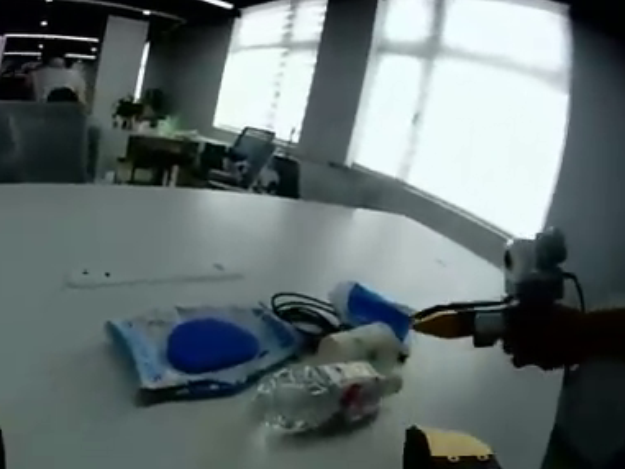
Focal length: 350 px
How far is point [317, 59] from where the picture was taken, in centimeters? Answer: 313.9 cm
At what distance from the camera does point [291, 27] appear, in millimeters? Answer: 3405 mm
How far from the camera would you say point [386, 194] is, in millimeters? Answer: 2625 mm
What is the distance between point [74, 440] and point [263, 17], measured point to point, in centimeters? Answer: 458.9 cm
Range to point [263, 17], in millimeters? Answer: 3742 mm
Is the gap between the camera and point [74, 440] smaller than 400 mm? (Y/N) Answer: Y
